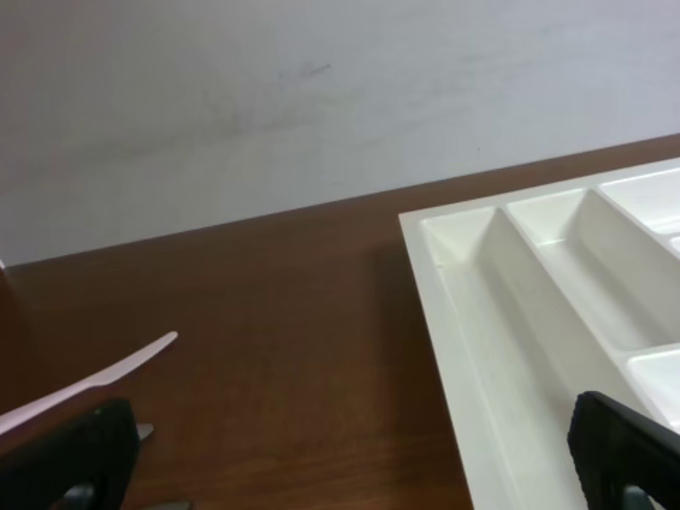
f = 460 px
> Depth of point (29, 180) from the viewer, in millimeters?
Somewhere near 624 millimeters.
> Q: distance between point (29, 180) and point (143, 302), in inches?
It comes to 11.0 inches.
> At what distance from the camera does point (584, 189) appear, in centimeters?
Close to 39.8 centimeters.
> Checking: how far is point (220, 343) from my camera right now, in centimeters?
About 40.9 centimeters.
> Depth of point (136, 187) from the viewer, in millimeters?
Depth: 623 millimeters.
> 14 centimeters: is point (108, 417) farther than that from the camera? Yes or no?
no
